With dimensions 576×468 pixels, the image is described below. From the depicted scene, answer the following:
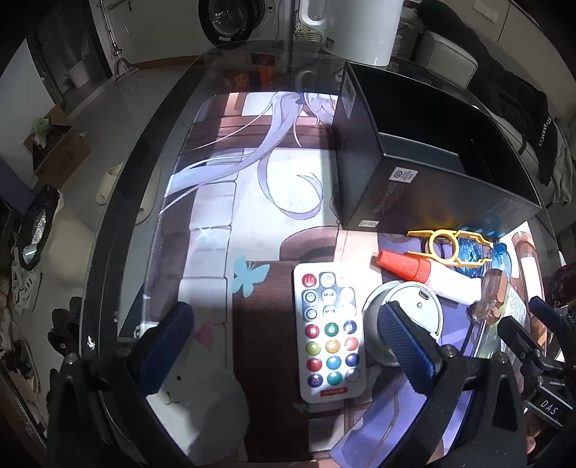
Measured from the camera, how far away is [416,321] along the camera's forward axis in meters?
0.11

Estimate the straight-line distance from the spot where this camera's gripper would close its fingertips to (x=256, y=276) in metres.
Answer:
0.02

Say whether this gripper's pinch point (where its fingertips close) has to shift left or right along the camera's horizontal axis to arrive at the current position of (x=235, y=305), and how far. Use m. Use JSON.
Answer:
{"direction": "left", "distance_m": 0.031}

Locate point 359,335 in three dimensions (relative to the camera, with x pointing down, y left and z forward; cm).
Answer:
(5.9, -4.5, 12.2)

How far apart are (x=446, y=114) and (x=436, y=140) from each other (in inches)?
1.52

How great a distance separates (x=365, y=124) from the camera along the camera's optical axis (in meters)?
0.10

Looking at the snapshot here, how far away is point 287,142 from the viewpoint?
18.4 cm

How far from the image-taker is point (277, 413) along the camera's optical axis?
0.333ft

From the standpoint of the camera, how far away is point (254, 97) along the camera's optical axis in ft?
0.71

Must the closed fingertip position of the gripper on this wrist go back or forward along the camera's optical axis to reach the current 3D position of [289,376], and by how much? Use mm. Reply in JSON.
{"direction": "back", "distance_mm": 19}

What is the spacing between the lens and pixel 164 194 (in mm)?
159

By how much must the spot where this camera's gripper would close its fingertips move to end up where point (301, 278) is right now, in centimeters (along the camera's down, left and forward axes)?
(-1.1, -1.0, 0.5)

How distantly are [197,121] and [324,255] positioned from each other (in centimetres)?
18.8

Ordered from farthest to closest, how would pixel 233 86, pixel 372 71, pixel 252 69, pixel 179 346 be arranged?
1. pixel 252 69
2. pixel 233 86
3. pixel 372 71
4. pixel 179 346

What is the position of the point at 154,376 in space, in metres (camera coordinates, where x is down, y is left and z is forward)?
(0.052, 0.050, 0.061)

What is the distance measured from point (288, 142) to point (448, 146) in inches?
7.18

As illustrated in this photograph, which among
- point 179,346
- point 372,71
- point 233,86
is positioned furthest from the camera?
point 233,86

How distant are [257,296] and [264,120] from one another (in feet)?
0.55

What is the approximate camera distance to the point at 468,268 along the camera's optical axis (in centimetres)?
13.4

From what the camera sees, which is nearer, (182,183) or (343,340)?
(343,340)

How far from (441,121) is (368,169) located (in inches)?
5.97

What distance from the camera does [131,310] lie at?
0.400ft

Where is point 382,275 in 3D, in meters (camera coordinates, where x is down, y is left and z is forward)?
(0.024, -0.065, 0.139)

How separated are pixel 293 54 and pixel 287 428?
49.5 centimetres

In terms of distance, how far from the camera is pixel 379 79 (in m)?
0.14

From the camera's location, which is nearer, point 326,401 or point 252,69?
point 326,401

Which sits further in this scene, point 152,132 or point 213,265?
point 152,132
